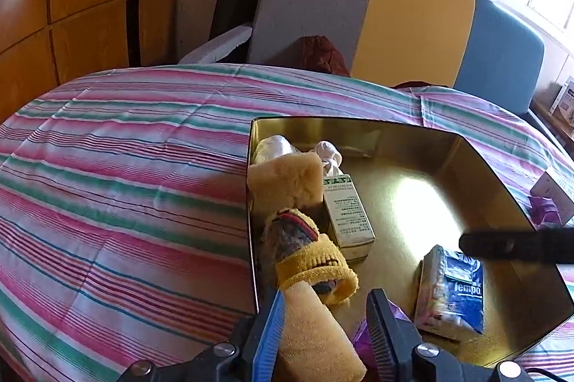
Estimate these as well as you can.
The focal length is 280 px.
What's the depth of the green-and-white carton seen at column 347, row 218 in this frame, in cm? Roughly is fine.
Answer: 22
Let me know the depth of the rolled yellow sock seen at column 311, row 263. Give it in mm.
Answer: 180
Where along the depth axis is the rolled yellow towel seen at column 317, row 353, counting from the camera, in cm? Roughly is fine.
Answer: 13
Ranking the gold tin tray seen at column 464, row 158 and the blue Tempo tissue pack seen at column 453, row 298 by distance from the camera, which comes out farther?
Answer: gold tin tray
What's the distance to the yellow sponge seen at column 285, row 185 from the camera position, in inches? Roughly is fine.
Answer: 8
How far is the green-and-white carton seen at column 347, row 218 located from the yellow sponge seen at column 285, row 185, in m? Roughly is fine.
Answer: 0.06
